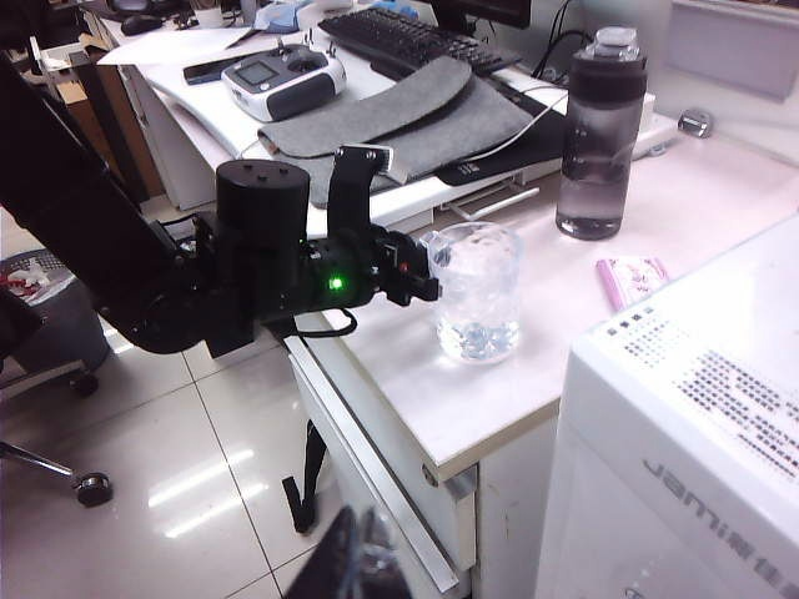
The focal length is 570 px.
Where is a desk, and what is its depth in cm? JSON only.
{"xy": [524, 363], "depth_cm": 48.4}
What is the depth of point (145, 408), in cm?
148.5
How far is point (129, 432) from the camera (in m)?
1.428
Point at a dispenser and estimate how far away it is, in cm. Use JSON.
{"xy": [679, 462], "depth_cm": 18.5}
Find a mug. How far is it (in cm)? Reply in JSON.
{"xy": [478, 293], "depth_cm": 44.2}
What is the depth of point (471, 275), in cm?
43.3
